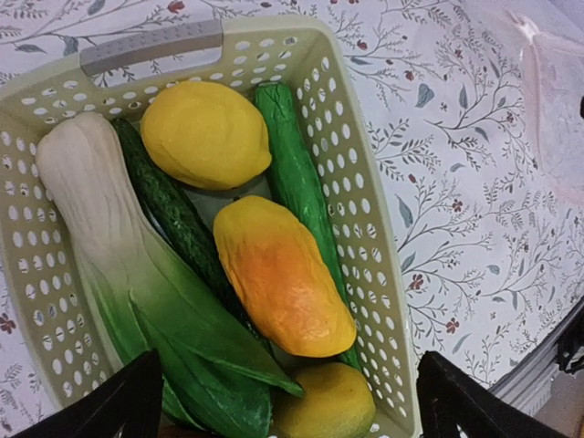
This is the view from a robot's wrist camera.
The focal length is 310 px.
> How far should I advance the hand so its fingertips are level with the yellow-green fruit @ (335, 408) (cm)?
roughly 3.7 centimetres
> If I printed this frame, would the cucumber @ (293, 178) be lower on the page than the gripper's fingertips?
no
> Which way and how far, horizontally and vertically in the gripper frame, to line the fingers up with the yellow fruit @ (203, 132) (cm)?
left: 4.8 centimetres, up: 5.8 centimetres
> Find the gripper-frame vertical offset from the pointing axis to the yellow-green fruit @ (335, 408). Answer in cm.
down: 9.4 centimetres
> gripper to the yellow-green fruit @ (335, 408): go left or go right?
right
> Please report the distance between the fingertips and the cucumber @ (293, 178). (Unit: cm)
roughly 13.6 centimetres
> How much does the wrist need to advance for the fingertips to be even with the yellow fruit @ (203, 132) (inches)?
roughly 4.1 inches
